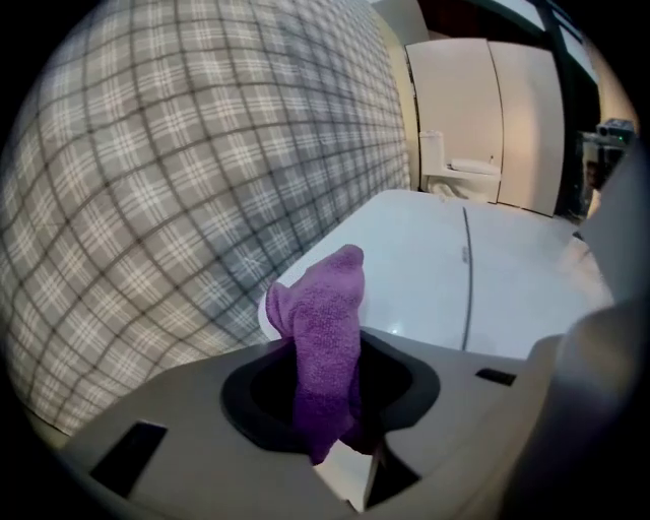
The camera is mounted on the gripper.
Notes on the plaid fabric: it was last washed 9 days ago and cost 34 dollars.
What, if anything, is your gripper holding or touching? A purple cloth.
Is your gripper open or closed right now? It looks closed around the item it is gripping.
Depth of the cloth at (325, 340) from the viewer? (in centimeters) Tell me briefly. Seen from the camera, the cloth at (325, 340) lies at a depth of 7.6 centimetres.
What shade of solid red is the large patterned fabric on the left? The fabric on the left isn't solid red; it's a grey and white plaid.
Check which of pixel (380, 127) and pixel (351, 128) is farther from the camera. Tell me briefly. Of pixel (380, 127) and pixel (351, 128), the one farther from the camera is pixel (380, 127).
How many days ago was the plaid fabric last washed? The plaid fabric was last washed 9 days ago.
